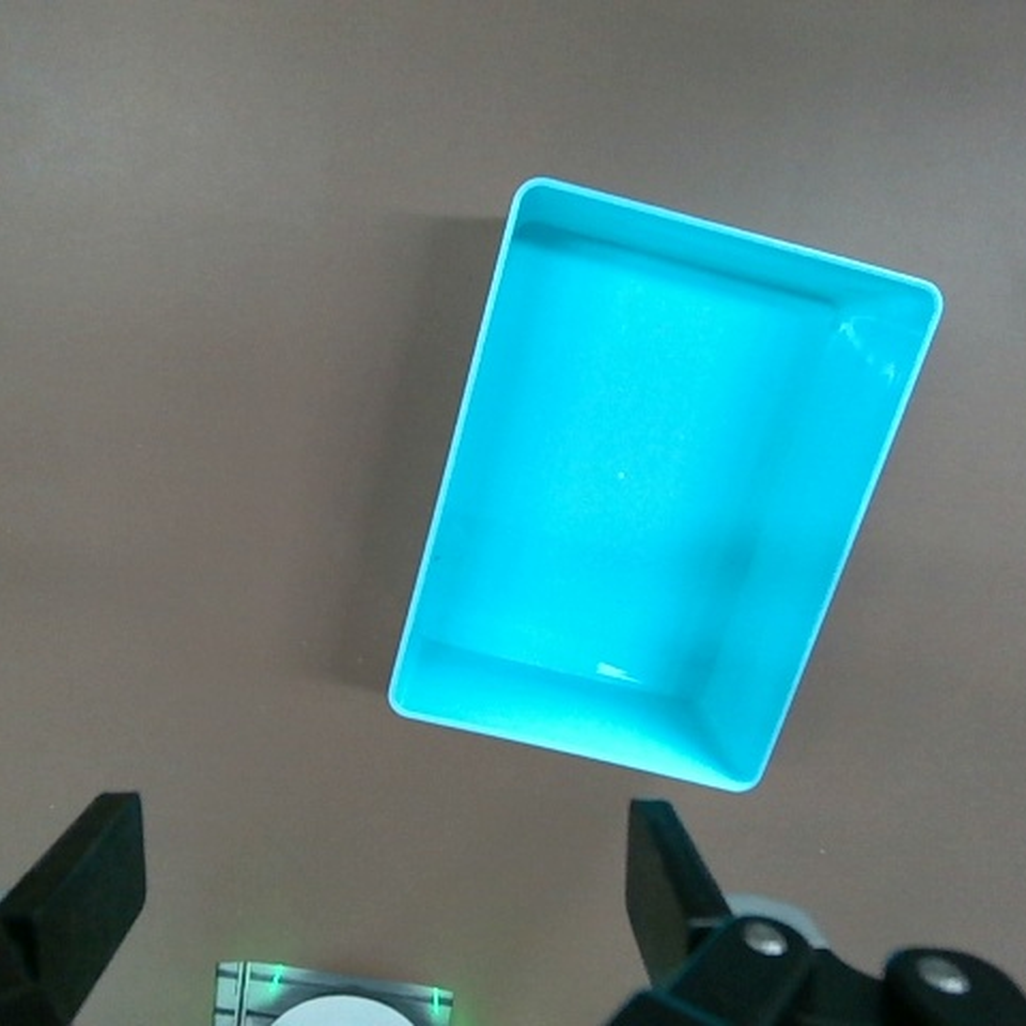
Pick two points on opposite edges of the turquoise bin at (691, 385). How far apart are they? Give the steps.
Actual size ≈ 25.2 cm
Edge pixels: (454, 440), (849, 547)
Size in the image = √((849 - 454)² + (547 - 440)²) = 409 px
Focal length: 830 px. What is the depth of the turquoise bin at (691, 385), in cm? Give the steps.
Distance = focal length · actual size / size in the image = 830 · 25.2 / 409 = 51.1 cm
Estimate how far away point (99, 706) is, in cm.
61.6
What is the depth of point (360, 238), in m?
0.53
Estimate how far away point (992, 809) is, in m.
0.63
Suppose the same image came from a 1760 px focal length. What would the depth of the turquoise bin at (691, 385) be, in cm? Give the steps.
Distance = focal length · actual size / size in the image = 1760 · 25.2 / 409 = 108.4 cm
